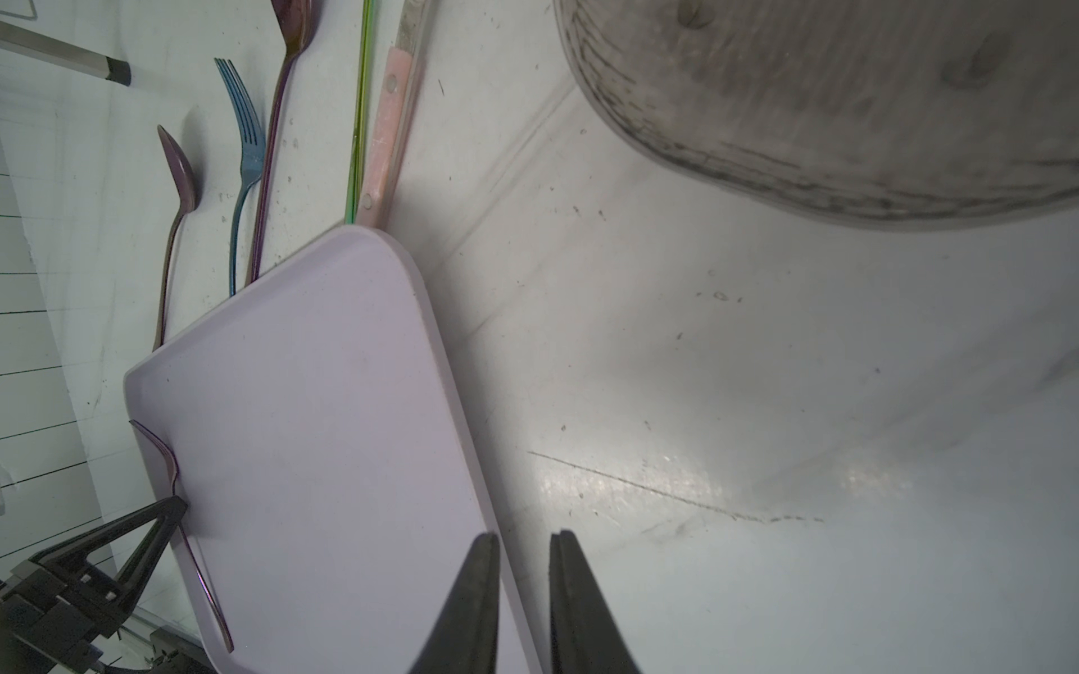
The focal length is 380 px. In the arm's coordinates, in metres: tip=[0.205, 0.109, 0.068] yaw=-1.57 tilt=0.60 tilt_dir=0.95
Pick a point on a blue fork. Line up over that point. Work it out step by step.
Blue fork: pixel (253, 136)
Where the gripper would land: (601, 465)
Offset right in the image ≈ -0.210 m
Offset up in the image ≈ 0.141 m
Image right, in the arm's axes = (cos(yaw), sin(yaw)) = (cos(-1.57), sin(-1.57)) = (0.001, -1.000)
Image up, in the arm's axes = (-sin(yaw), cos(yaw)) = (1.000, 0.001)
Move = offset right × image right + offset up × image up = -0.210 × (0.001, -1.000) + 0.141 × (1.000, 0.001) = (0.141, 0.210) m
Target = tip + move = (0.205, 0.109) + (0.141, 0.210) = (0.346, 0.319) m
Distance to move = √(0.141² + 0.210²) = 0.253 m
Lined up before moving (within 0.02 m)? 0.253 ≥ 0.02, so no
